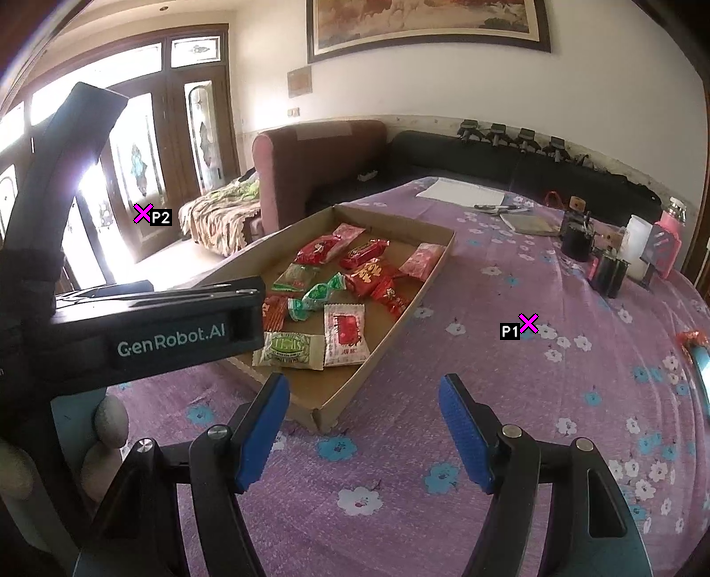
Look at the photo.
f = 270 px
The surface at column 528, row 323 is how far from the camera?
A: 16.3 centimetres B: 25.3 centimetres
B: 25.3 centimetres
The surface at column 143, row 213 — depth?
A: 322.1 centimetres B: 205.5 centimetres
B: 205.5 centimetres
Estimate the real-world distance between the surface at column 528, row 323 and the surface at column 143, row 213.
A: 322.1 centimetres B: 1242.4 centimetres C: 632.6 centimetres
A: 322.1 centimetres
